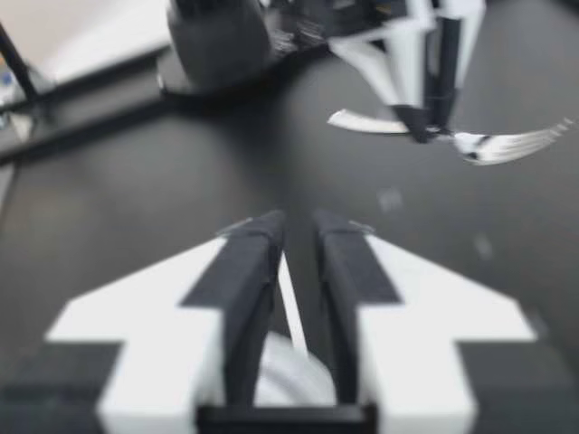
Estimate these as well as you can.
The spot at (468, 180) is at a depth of 0.504 m.
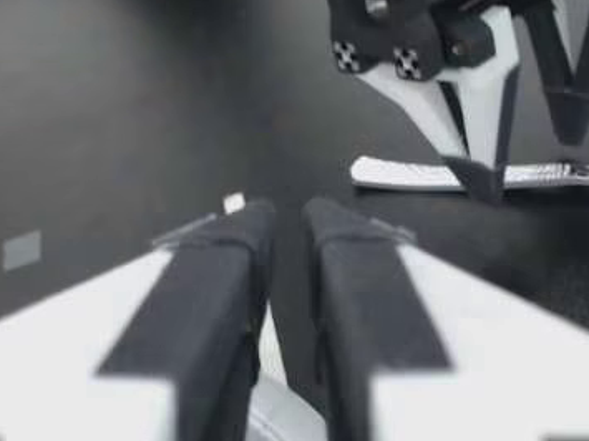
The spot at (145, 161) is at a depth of 0.543 m.
